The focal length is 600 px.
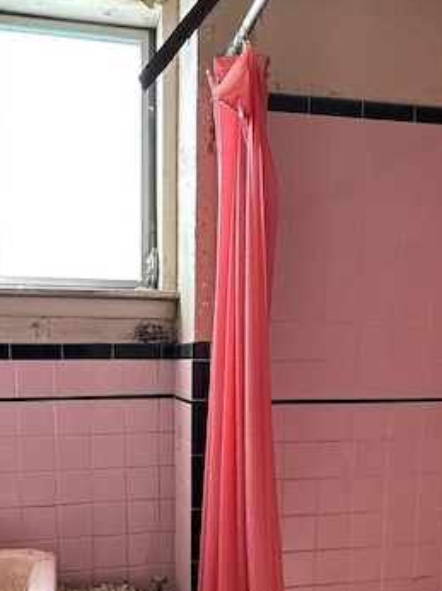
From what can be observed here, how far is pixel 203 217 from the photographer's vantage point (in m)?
1.68

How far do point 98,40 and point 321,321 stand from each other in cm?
114

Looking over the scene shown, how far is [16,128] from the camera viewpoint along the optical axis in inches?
78.0

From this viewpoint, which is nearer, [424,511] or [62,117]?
[424,511]

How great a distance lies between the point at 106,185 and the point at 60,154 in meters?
0.16

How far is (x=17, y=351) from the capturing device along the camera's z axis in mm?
1754

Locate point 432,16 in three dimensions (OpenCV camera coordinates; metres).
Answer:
(0.56, -0.70, 1.89)

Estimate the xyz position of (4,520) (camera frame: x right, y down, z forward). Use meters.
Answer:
(-0.66, 0.68, 1.68)

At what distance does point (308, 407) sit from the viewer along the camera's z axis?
5.48ft

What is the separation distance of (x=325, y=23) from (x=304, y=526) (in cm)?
134

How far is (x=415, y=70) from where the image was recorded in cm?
186

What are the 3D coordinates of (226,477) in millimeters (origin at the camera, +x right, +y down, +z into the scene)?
(13, 453, 1412)

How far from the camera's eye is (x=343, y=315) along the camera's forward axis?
5.67ft

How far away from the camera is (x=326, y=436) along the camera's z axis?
1674 mm

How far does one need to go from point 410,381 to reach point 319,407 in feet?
0.96

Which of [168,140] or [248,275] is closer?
[248,275]

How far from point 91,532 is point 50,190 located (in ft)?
3.52

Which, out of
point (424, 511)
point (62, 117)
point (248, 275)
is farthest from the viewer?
point (62, 117)

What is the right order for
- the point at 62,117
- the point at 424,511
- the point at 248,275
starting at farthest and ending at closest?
the point at 62,117 > the point at 424,511 > the point at 248,275

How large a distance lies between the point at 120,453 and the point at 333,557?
28.2 inches

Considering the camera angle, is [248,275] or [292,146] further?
[292,146]

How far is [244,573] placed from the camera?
1.37m

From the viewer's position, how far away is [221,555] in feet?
4.54
